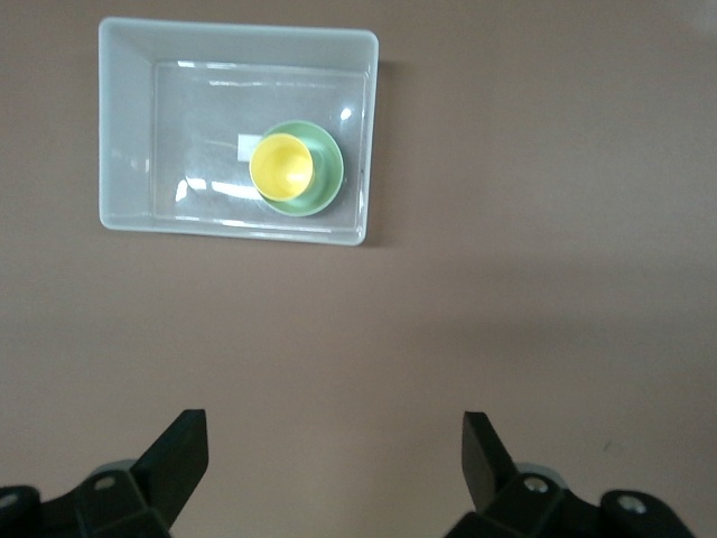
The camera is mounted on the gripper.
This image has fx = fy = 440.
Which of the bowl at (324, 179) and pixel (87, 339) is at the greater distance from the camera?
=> pixel (87, 339)
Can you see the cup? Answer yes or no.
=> Yes.
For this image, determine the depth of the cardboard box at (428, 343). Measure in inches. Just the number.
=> No cardboard box in view.
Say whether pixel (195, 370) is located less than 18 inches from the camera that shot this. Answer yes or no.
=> No.
